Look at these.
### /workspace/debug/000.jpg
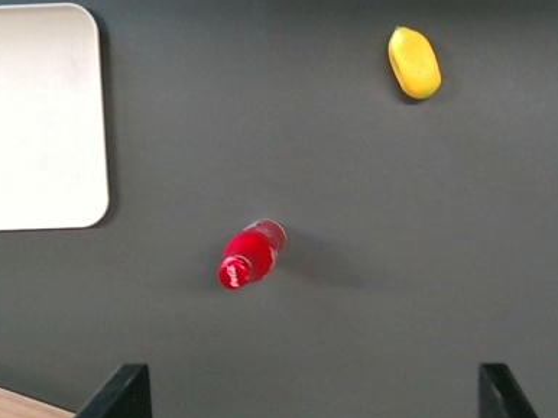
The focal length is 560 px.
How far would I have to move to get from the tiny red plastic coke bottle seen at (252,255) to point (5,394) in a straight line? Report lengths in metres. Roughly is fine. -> 0.40
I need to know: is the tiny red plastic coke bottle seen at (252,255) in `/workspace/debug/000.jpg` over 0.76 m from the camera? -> no
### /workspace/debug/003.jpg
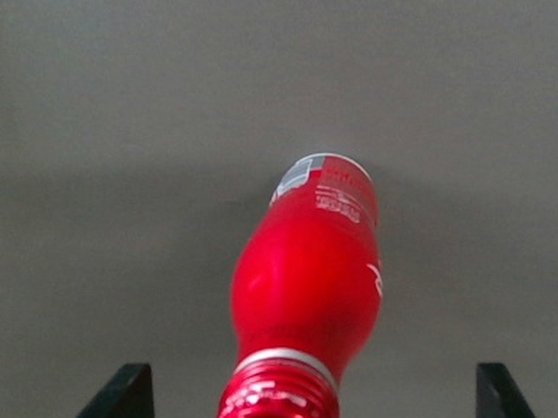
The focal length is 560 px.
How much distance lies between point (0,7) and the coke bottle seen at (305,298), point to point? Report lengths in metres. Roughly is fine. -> 0.23
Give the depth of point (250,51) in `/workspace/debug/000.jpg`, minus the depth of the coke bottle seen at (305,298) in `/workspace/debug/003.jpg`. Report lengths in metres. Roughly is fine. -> 0.52
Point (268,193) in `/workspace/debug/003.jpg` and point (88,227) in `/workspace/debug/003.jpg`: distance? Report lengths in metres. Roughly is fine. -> 0.10
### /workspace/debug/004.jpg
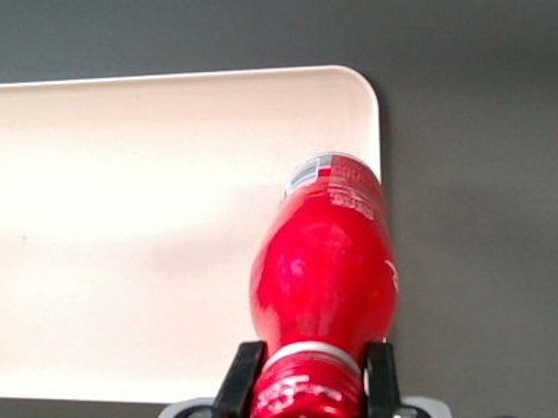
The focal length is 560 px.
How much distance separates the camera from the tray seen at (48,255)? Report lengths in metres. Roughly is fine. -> 0.48
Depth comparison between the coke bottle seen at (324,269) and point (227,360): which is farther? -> point (227,360)
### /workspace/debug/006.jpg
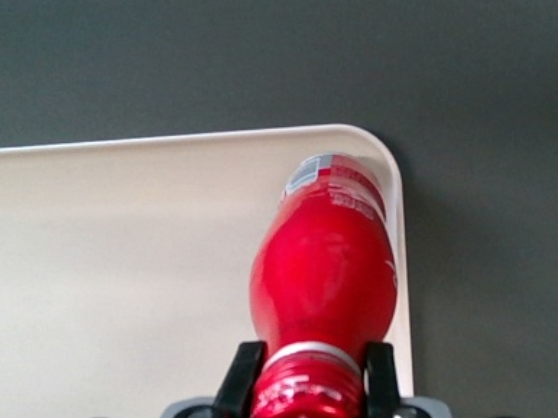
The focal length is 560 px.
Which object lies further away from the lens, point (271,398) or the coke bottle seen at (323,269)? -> coke bottle seen at (323,269)
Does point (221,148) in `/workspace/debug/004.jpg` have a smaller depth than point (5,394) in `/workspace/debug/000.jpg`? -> yes
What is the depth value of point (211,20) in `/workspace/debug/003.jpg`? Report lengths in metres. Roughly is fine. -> 0.27
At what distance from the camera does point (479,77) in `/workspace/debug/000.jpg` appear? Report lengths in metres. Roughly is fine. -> 0.64
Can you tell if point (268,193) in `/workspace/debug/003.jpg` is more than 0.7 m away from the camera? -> no
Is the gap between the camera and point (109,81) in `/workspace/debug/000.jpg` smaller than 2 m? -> yes
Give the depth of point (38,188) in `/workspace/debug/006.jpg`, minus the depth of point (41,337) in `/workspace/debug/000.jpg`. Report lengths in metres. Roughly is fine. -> -0.38
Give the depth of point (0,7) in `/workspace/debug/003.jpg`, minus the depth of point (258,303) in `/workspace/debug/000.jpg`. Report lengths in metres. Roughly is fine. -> -0.42
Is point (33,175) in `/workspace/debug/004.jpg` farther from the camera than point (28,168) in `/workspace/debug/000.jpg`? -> no
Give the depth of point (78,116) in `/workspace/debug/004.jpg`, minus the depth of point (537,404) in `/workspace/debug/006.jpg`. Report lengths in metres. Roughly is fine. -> 0.17
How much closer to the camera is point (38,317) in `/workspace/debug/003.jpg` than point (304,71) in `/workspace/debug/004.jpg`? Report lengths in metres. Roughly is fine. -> 0.09
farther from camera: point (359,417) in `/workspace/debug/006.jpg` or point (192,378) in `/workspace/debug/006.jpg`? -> point (192,378) in `/workspace/debug/006.jpg`
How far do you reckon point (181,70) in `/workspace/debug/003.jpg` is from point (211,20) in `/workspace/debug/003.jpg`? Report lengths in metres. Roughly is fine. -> 0.03
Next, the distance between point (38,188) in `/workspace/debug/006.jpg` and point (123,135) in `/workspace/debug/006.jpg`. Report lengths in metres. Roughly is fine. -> 0.06
